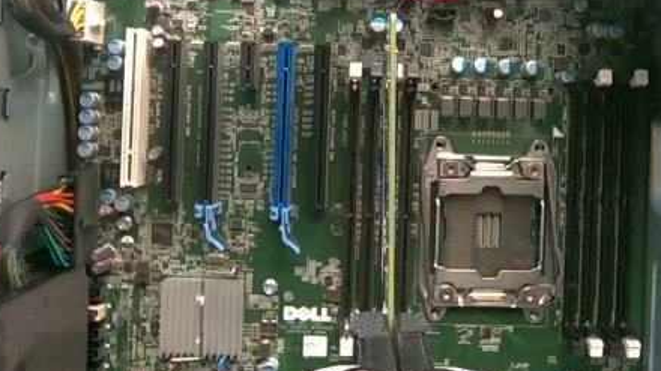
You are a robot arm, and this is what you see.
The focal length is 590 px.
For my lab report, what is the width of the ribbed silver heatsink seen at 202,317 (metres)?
About 0.045 metres
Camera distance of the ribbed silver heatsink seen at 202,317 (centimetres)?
About 32.3 centimetres
